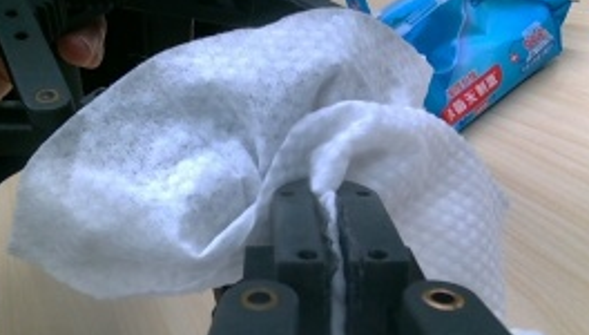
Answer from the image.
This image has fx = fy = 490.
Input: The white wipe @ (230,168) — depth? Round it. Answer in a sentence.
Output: The distance between the camera and the white wipe @ (230,168) comes out to 11 cm.
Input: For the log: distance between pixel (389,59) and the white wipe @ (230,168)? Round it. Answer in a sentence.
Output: A straight line from pixel (389,59) to the white wipe @ (230,168) would be 6 cm long.
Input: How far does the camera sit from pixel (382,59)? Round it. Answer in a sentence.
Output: From the viewpoint of this photo, pixel (382,59) is 14 cm away.
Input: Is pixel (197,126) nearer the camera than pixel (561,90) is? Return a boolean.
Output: True
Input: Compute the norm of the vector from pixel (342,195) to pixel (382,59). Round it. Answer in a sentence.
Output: The distance separating pixel (342,195) and pixel (382,59) is roughly 5 cm.
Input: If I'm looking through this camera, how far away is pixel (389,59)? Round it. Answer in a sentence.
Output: The camera sees pixel (389,59) at a depth of 14 cm.
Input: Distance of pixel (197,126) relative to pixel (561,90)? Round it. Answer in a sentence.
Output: From pixel (561,90) to pixel (197,126) it is 31 cm.
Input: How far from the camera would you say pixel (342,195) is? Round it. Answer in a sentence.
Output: Relative to the camera, pixel (342,195) sits at a depth of 10 cm.
